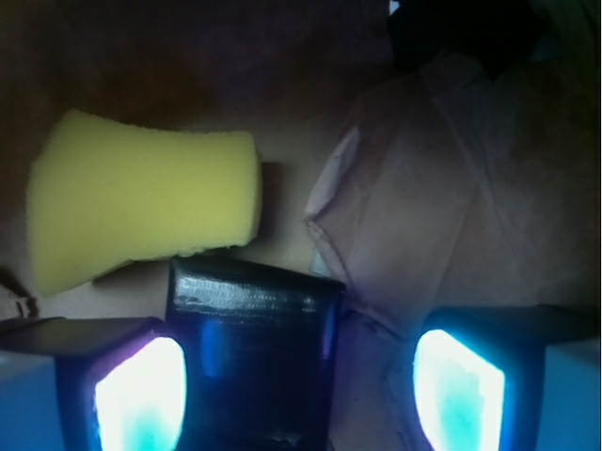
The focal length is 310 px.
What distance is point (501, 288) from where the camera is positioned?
8.9cm

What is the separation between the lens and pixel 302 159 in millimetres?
97

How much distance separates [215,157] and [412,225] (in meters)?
0.06

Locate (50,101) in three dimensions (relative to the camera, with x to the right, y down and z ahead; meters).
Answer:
(-0.066, -0.036, 0.081)

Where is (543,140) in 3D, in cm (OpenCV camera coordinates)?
(6.8, -2.4, 7.7)

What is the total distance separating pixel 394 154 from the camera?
0.304 feet

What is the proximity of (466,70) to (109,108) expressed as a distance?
3.92 inches

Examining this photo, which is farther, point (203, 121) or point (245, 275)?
point (203, 121)

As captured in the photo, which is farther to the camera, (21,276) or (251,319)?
(21,276)

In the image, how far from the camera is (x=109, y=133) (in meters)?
0.07

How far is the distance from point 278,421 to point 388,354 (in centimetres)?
3.8

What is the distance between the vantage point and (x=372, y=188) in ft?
0.30

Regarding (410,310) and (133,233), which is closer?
(133,233)

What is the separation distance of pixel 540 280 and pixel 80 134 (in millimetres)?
129

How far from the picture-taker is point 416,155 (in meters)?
0.09

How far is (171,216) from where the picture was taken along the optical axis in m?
0.07

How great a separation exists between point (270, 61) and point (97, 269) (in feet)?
0.25

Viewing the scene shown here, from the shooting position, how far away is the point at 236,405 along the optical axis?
70 mm

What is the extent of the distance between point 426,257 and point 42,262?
0.329ft

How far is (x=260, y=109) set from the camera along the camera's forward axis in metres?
0.10

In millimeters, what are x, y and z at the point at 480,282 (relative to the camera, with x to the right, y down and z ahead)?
(58, 16, 90)
